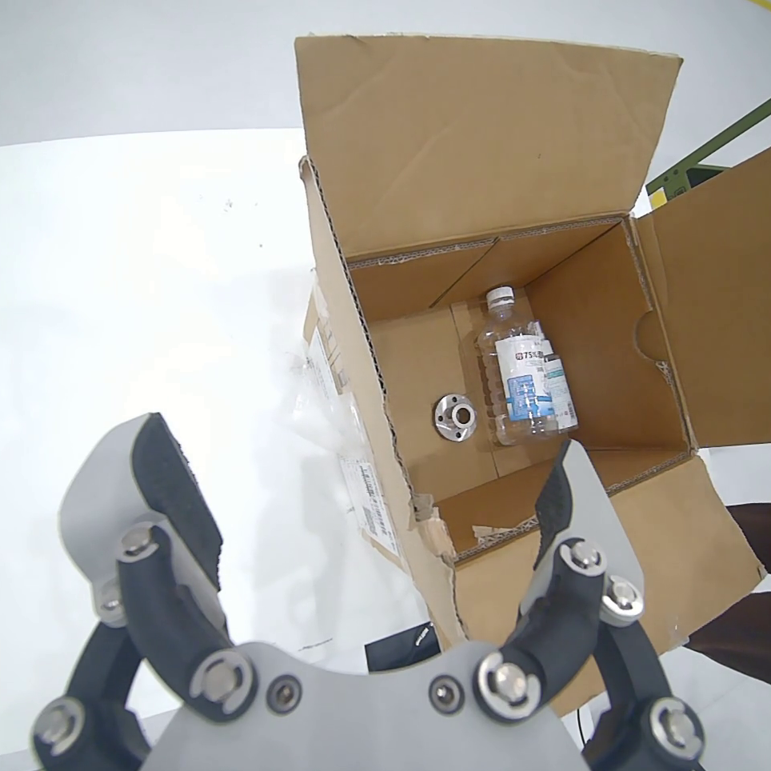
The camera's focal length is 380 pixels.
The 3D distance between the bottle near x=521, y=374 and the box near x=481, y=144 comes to 23 cm.
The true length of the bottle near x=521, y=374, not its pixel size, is 18 cm.
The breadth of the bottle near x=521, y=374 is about 6 cm.
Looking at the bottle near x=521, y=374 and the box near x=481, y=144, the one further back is the bottle.
